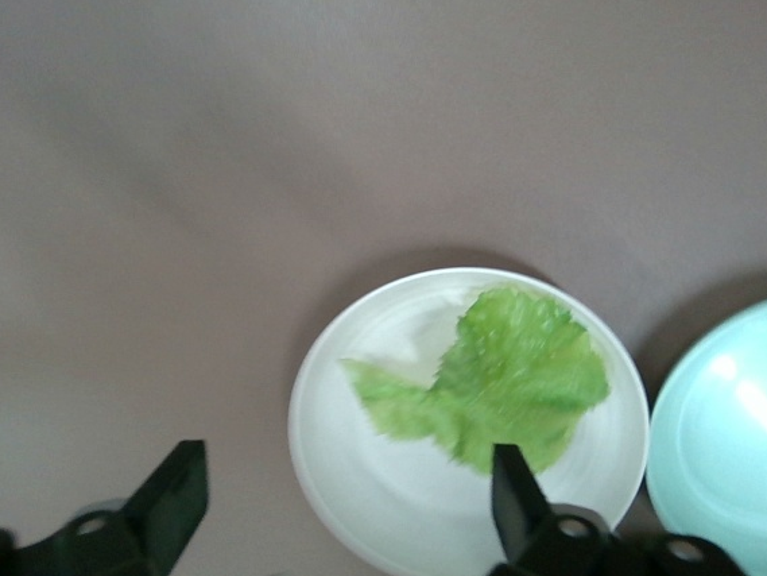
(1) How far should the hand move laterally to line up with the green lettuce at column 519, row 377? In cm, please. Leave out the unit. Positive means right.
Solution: 9.5
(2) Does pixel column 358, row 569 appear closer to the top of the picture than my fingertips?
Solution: no
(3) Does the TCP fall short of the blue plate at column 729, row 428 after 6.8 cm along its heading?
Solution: yes
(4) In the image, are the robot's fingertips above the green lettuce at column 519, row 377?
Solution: no
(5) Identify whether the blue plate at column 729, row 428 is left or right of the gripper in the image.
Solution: right
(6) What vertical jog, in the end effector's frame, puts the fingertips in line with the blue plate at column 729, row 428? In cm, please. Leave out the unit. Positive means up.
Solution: -4.2
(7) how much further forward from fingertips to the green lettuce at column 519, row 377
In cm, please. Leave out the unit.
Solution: 15.8
